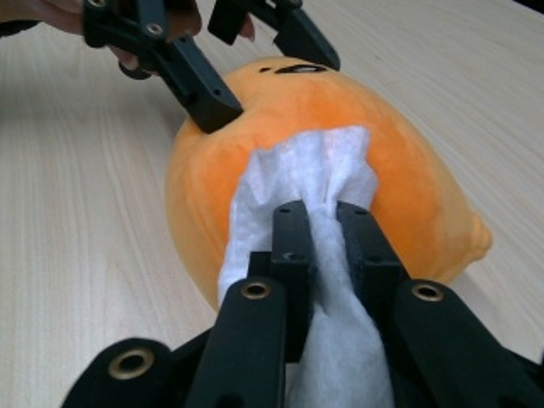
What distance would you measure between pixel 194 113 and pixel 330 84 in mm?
57

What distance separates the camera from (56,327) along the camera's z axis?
18.2cm

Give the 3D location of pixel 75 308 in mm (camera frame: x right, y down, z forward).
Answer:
(-99, 53, 188)

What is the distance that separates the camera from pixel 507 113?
30.4cm

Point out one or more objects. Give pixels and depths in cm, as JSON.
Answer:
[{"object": "white wipe", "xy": [305, 182], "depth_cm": 11.3}]

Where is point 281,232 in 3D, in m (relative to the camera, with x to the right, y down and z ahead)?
(0.002, 0.006, 0.086)

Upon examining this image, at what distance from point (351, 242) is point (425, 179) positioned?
0.196 ft

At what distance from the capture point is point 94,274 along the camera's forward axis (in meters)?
0.201

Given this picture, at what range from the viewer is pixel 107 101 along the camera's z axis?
12.15 inches

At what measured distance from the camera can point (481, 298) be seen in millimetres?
192

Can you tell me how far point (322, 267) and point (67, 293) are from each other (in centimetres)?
16.4

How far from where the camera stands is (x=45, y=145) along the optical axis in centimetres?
27.1

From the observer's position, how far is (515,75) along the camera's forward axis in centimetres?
34.4

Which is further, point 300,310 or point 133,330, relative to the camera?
point 133,330

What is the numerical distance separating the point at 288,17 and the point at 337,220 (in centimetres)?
13.9

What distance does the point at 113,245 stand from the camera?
0.701ft

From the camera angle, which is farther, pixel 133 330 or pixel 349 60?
pixel 349 60

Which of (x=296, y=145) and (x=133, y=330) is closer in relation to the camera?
(x=296, y=145)
